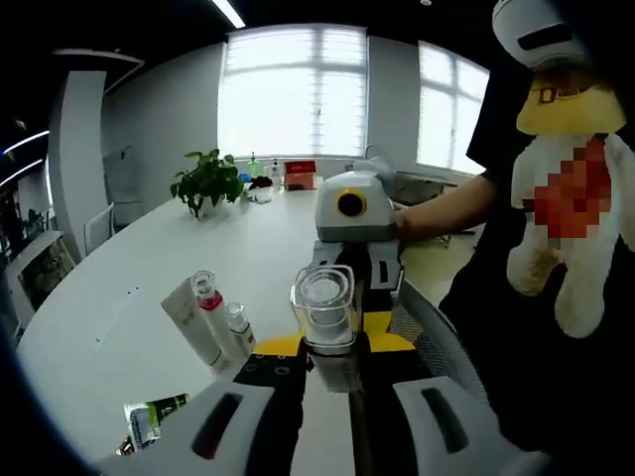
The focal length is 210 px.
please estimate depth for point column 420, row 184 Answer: Roughly 2.19 m.
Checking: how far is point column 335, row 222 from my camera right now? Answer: Roughly 0.20 m.
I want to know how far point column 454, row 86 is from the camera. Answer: Roughly 1.88 m.
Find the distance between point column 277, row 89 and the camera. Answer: Roughly 1.97 m.
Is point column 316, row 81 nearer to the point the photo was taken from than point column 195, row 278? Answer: No.
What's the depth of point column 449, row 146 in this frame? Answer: Roughly 2.29 m.
